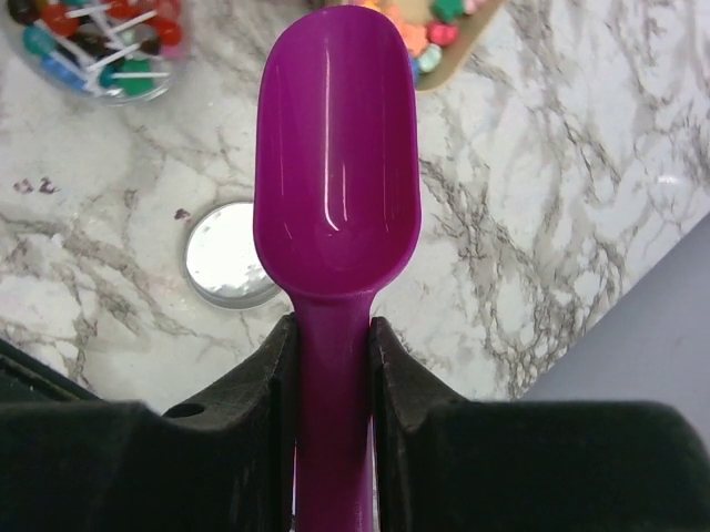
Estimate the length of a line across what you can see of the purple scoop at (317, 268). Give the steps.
Actual span ≈ 4.5 cm
Edges: (264, 268), (403, 268)
Span in the image = 403 − 264 = 139 px
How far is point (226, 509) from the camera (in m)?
0.064
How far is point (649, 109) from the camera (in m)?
0.476
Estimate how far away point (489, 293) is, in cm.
47.0
